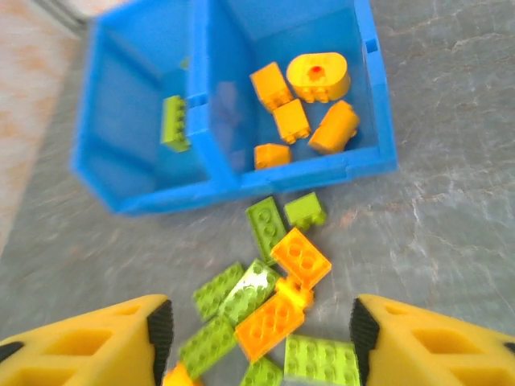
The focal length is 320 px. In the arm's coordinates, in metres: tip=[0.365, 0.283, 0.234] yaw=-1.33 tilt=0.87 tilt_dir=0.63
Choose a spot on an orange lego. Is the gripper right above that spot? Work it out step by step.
Orange lego: pixel (295, 253)
Spot straight below the gripper: (360, 301)
Gap right in the picture ≈ -0.049 m
Gap up in the picture ≈ 0.042 m
Picture right, in the arm's axes = (cos(yaw), sin(yaw)) = (cos(-1.33), sin(-1.33)) = (0.238, -0.971)
Picture up, in the arm's axes = (-sin(yaw), cos(yaw)) = (0.971, 0.238)
Move = gap right × picture right + gap up × picture up = -0.049 × (0.238, -0.971) + 0.042 × (0.971, 0.238) = (0.029, 0.058) m
Target = tip + move = (0.365, 0.283) + (0.029, 0.058) = (0.394, 0.341) m
Distance to move = √(0.029² + 0.058²) = 0.065 m
Lined up (within 0.02 m)? 0.065 ≥ 0.02, so no
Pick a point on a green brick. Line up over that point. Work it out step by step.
Green brick: pixel (208, 297)
Spot straight below the gripper: (360, 301)
Gap right in the picture ≈ -0.154 m
Gap up in the picture ≈ 0.003 m
Picture right, in the arm's axes = (cos(yaw), sin(yaw)) = (cos(-1.33), sin(-1.33)) = (0.238, -0.971)
Picture up, in the arm's axes = (-sin(yaw), cos(yaw)) = (0.971, 0.238)
Move = gap right × picture right + gap up × picture up = -0.154 × (0.238, -0.971) + 0.003 × (0.971, 0.238) = (-0.034, 0.150) m
Target = tip + move = (0.365, 0.283) + (-0.034, 0.150) = (0.331, 0.433) m
Distance to move = √((-0.034)² + 0.150²) = 0.154 m
Lined up to begin with (within 0.02 m)? 0.154 ≥ 0.02, so no
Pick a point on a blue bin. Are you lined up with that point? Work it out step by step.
Blue bin: pixel (228, 38)
Spot straight below the gripper: (360, 301)
Gap right in the picture ≈ -0.102 m
Gap up in the picture ≈ 0.270 m
Picture right, in the arm's axes = (cos(yaw), sin(yaw)) = (cos(-1.33), sin(-1.33)) = (0.238, -0.971)
Picture up, in the arm's axes = (-sin(yaw), cos(yaw)) = (0.971, 0.238)
Move = gap right × picture right + gap up × picture up = -0.102 × (0.238, -0.971) + 0.270 × (0.971, 0.238) = (0.238, 0.163) m
Target = tip + move = (0.365, 0.283) + (0.238, 0.163) = (0.603, 0.446) m
Distance to move = √(0.238² + 0.163²) = 0.288 m
Lined up (within 0.02 m)? 0.288 ≥ 0.02, so no
